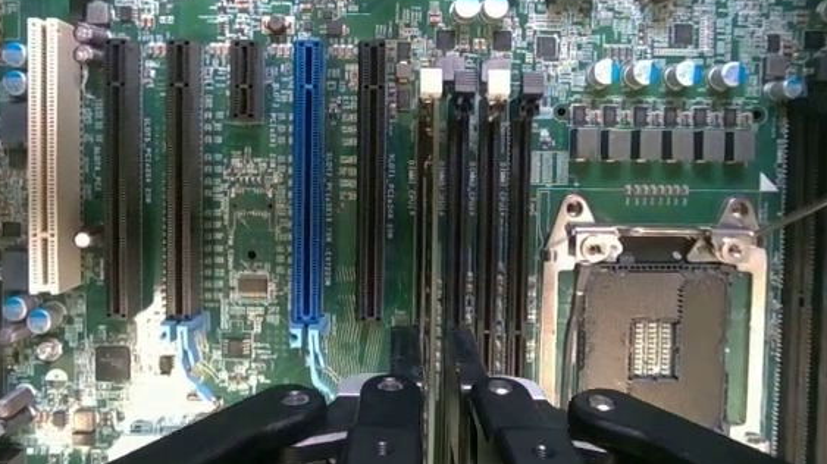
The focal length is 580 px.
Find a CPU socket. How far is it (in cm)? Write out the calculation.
Position in the image: (649, 323)
Opposite edges: (541, 320), (766, 322)
Size in pixels = √((766 - 541)² + (322 - 320)²) = 225 px
Physical size ≈ 7.7 cm
Distance from the camera = focal length · physical size / size in pixels = 580 · 7.7 / 225 = 19.8 cm
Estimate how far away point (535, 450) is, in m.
0.087
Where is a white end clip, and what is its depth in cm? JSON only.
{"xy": [429, 84], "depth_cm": 18.0}
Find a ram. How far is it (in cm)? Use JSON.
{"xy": [429, 253], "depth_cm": 19.0}
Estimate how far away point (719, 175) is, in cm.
19.2
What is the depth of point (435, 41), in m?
0.190
